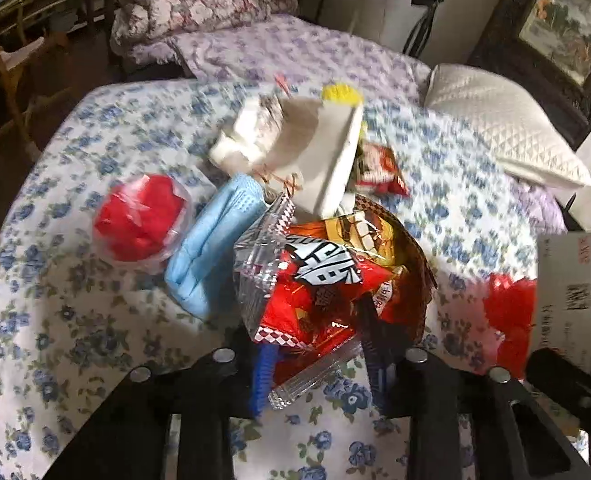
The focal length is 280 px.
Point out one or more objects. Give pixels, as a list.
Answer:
- tablecloth (91, 350)
- snack bag (333, 285)

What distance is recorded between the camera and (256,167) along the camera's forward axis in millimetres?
163

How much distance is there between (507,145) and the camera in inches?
15.34

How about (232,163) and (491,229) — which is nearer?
(232,163)

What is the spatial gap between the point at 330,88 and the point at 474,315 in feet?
0.62

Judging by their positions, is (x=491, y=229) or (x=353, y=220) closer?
(x=353, y=220)

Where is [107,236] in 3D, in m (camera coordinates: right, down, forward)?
(-0.093, -0.001, 0.117)

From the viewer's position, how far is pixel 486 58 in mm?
745

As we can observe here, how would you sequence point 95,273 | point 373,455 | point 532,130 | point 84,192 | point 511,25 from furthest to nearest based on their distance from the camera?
point 511,25 > point 532,130 > point 84,192 > point 95,273 > point 373,455

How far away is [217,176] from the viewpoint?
7.19 inches

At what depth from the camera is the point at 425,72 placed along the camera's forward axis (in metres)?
0.80

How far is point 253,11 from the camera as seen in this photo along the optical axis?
91.5cm

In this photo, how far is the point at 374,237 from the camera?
0.14m

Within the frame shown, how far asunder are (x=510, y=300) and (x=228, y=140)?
202mm

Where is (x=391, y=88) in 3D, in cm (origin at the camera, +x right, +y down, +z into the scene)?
(29.2, -47.6, 75.2)

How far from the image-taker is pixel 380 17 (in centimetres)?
105.4

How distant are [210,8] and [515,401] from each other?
1.24 metres

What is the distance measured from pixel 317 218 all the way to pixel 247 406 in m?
0.10
